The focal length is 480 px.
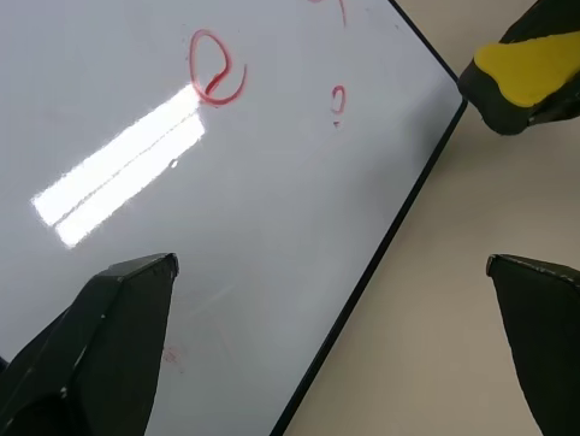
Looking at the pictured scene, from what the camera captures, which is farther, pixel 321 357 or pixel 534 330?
pixel 321 357

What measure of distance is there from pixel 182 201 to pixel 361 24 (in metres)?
0.16

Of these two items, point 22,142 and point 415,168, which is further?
point 415,168

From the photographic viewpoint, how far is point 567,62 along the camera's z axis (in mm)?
192

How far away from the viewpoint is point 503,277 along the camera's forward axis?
0.324 feet

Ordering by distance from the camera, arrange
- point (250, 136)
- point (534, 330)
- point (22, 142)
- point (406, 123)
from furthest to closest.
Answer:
1. point (406, 123)
2. point (250, 136)
3. point (22, 142)
4. point (534, 330)

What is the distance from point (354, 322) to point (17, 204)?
146 mm

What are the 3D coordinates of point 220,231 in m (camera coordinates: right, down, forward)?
(-0.027, 0.005, 0.184)

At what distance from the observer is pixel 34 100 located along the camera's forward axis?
0.523 feet

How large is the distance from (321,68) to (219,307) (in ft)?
0.43

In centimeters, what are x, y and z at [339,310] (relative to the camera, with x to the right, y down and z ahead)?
(2.1, 4.0, 20.3)

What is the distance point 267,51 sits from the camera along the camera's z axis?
0.22 metres

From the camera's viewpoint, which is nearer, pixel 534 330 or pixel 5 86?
pixel 534 330

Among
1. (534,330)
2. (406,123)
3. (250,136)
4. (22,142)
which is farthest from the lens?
(406,123)

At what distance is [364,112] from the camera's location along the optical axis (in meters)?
0.24

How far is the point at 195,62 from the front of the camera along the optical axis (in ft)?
0.65

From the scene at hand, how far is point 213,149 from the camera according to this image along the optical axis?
0.19 meters

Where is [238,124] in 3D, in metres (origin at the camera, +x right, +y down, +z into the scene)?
(-0.022, -0.039, 0.202)

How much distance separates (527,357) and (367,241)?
13.6 cm

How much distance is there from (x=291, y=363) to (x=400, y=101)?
0.512ft

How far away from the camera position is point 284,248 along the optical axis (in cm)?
19.7

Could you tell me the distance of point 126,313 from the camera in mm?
74

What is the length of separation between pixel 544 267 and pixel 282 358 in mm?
119
